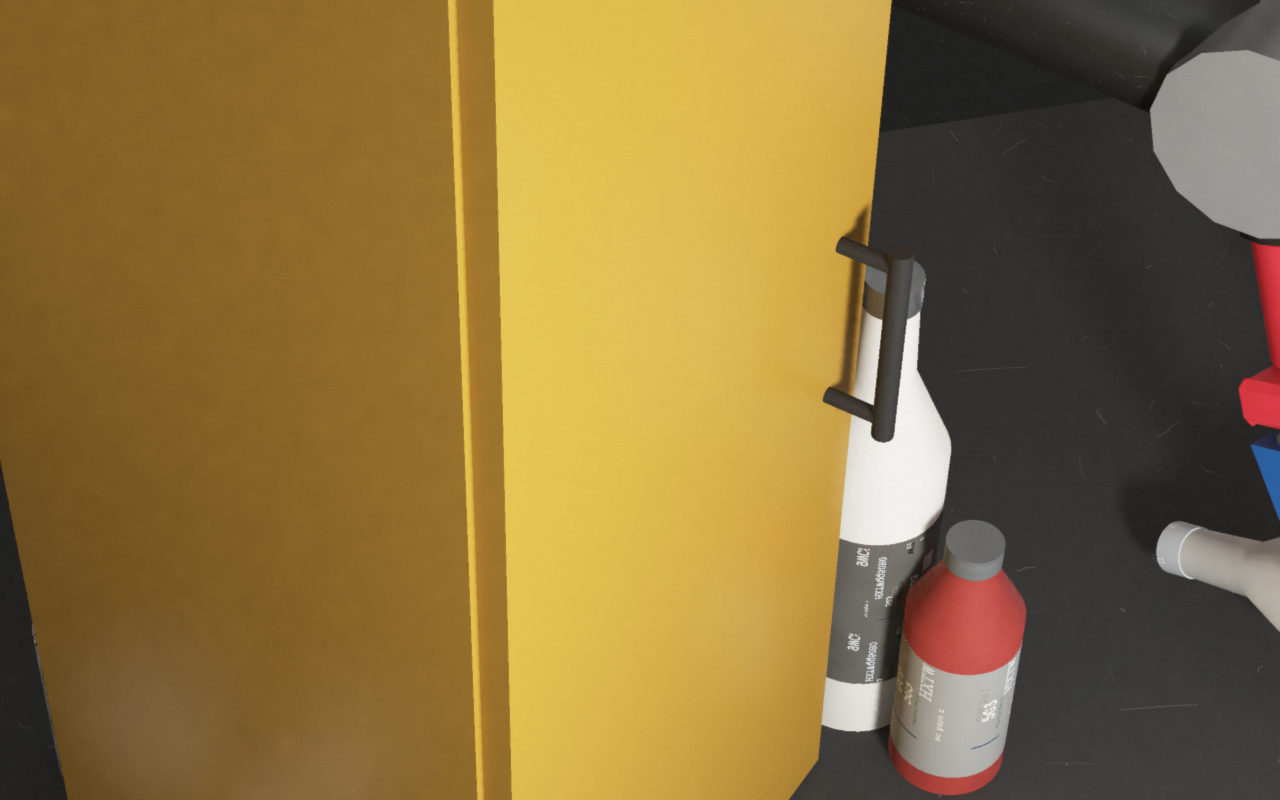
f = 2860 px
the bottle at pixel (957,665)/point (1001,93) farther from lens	Point (1001,93).
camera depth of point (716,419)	4 feet.
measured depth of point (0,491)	6 feet.
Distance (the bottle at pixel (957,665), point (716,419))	1 foot.
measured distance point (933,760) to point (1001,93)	6 feet.
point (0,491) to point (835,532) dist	2 feet.
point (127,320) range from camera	4 feet.
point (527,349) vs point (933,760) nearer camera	Point (527,349).
